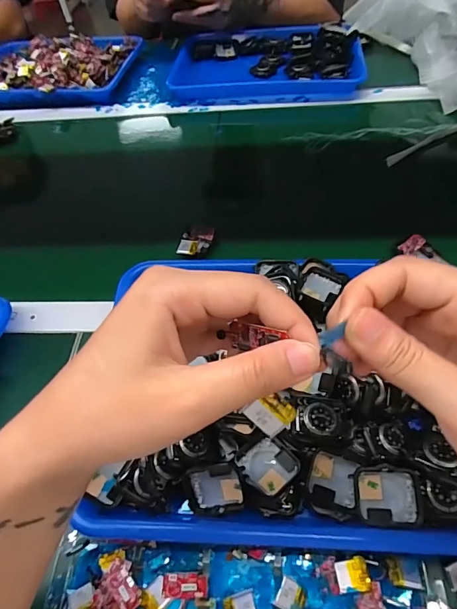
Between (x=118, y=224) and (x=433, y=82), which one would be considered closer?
(x=433, y=82)

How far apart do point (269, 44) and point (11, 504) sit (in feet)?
2.841

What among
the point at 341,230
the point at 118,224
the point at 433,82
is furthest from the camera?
the point at 118,224

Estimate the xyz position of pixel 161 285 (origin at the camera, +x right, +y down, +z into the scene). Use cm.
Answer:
(-2.5, -0.7, 15.5)

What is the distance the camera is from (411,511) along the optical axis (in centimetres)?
27.2

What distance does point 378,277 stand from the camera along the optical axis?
169mm

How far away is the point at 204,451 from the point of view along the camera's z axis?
1.004 feet

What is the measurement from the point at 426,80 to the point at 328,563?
66.5 centimetres

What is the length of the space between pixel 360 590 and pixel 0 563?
0.689 ft

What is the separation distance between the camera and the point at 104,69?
0.737 metres

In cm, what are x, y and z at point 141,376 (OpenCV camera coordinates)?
(-3.1, 2.6, 14.8)

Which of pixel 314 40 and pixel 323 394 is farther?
pixel 314 40

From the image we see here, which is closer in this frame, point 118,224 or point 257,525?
point 257,525

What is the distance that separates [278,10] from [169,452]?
850mm

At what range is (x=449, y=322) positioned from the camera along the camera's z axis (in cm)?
16.9

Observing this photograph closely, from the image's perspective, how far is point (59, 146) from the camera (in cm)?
146.9

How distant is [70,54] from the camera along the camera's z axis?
75.1 centimetres

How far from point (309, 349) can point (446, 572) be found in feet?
0.728

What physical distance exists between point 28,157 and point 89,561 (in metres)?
1.464

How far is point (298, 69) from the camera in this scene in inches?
27.92

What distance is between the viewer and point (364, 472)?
0.938 feet

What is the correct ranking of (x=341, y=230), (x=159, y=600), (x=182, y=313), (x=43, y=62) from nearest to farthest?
(x=182, y=313), (x=159, y=600), (x=43, y=62), (x=341, y=230)

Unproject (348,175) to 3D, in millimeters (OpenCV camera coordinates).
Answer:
(325, -350, 1114)
